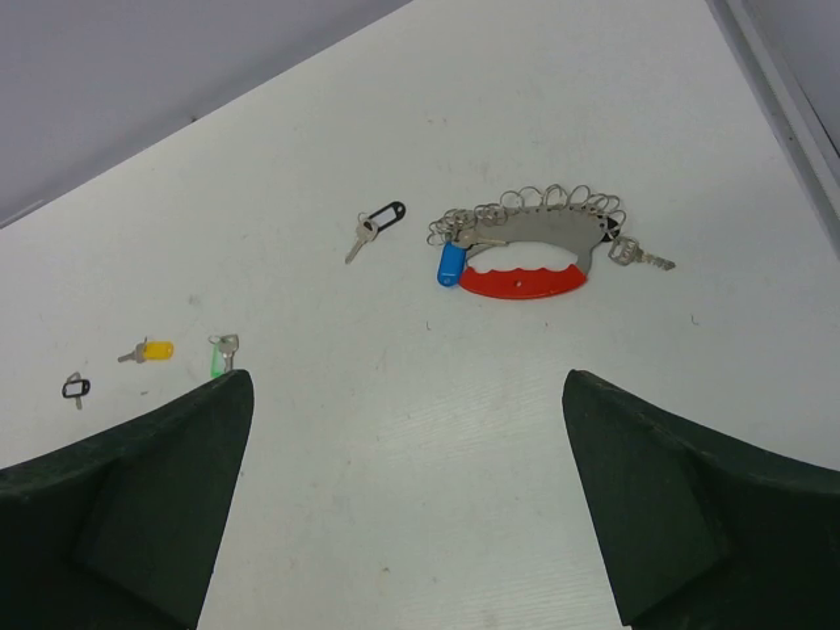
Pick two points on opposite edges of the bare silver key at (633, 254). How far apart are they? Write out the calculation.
Actual size ≈ 5.1 cm
Edge pixels: (611, 247), (672, 267)
Apparent size = √((672 - 611)² + (267 - 247)²) = 64 px
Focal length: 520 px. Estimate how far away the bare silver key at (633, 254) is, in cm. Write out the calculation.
Distance = focal length × actual size / apparent size = 520 × 5.1 / 64 = 41.4 cm
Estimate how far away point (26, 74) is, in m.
0.60
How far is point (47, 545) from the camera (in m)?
0.07
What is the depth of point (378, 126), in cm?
57.9
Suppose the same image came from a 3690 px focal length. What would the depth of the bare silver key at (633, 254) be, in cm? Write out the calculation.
Distance = focal length × actual size / apparent size = 3690 × 5.1 / 64 = 294.0 cm
